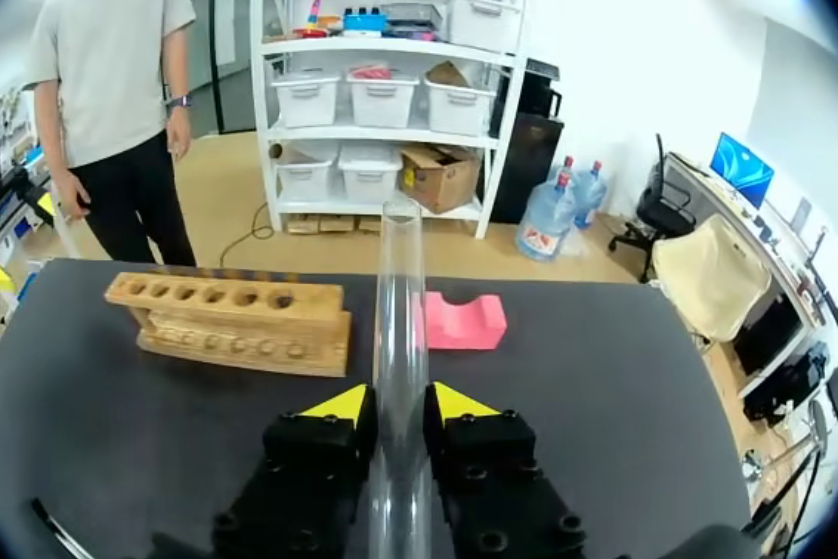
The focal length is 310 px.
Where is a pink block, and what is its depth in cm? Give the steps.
Position in the image: (463, 320)
Opposite edges: (465, 349), (466, 302)
Span in pixels = √((466 − 465)² + (349 − 302)²) = 47 px
Actual span ≈ 4.8 cm
Distance = focal length × actual span / span in pixels = 310 × 4.8 / 47 = 31.7 cm
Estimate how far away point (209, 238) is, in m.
1.544
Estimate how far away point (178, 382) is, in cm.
23.1
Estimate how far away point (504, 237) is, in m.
1.757
